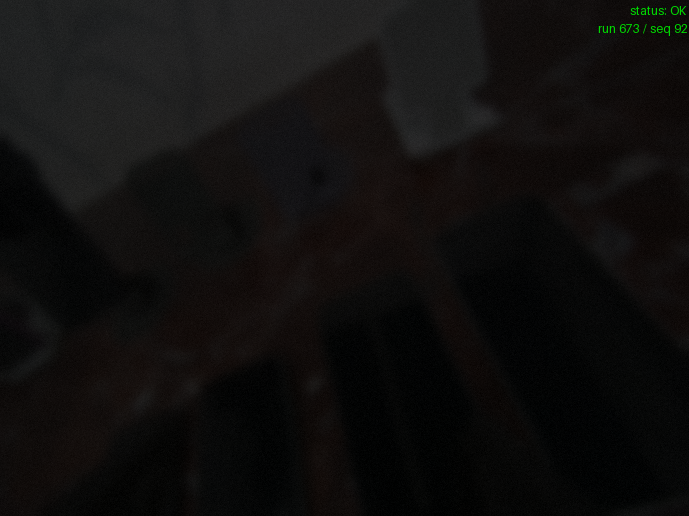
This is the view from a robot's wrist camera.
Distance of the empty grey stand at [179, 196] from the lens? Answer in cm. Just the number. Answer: 23.0
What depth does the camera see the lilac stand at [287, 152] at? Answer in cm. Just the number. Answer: 23.2
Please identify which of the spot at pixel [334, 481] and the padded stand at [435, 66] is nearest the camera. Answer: spot at pixel [334, 481]
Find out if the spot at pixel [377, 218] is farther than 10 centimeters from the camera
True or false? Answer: true
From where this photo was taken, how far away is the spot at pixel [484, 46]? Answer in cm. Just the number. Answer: 31.0
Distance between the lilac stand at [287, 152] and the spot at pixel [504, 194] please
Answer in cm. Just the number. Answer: 16.4
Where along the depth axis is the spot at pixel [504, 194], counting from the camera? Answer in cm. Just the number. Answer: 21.8
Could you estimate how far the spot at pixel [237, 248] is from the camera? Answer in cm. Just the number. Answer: 28.3
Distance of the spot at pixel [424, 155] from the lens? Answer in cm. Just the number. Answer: 24.9
